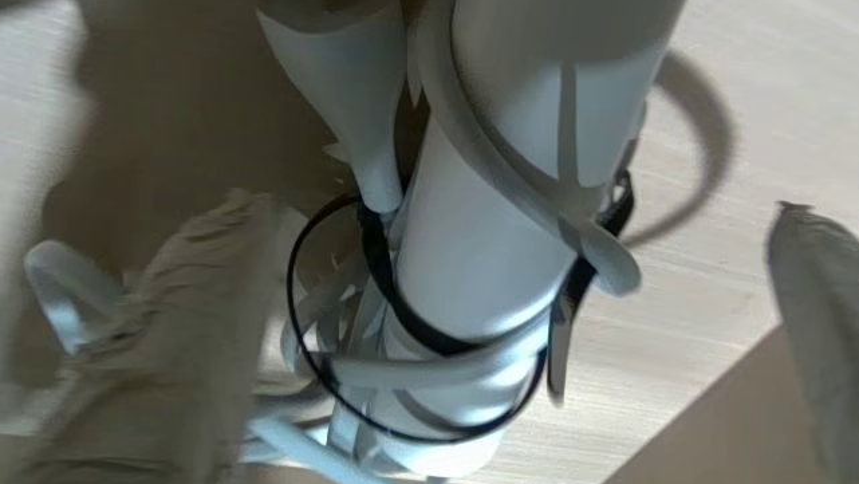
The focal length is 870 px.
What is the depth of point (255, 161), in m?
0.20
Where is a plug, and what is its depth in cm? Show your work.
Position in the image: (327, 14)
Edge pixels: (295, 84), (402, 18)
Size in the image = √((402 − 295)² + (84 − 18)²) = 126 px
Physical size ≈ 2.3 cm
Depth = focal length × physical size / size in the image = 870 × 2.3 / 126 = 15.9 cm
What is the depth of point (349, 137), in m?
0.17
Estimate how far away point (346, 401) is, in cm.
18.7
